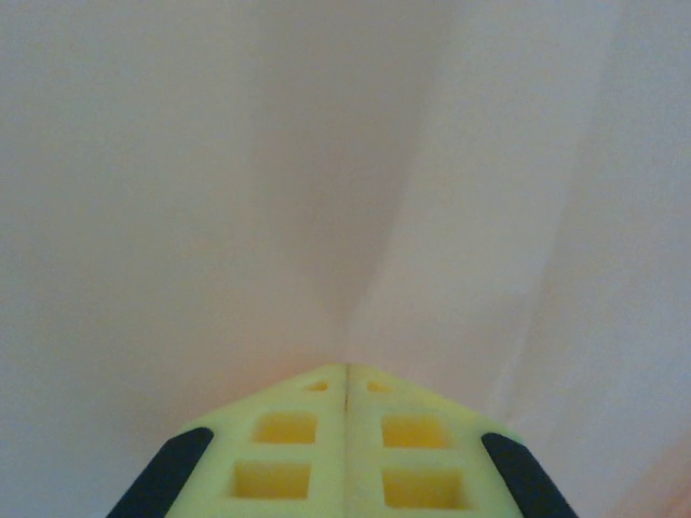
<question>What is the true 3D distance from point 280,495 to point 286,71? Reply in plain English.</question>
<answer>A string stretched from point 280,495 to point 286,71 would measure 7.1 cm.</answer>
<question>Where along the depth axis is point 126,92, counting from the camera? Reply in plain English.</question>
<answer>Relative to the camera, point 126,92 sits at a depth of 6.8 cm.</answer>
<question>Work out how far point 286,71 is from the camera's viewpoint. Reply in plain English.</question>
<answer>Point 286,71 is at a depth of 7.8 cm.</answer>
<question>How far into the scene is point 280,495, counting from the camera? Reply in plain English.</question>
<answer>The camera sees point 280,495 at a depth of 6.2 cm.</answer>
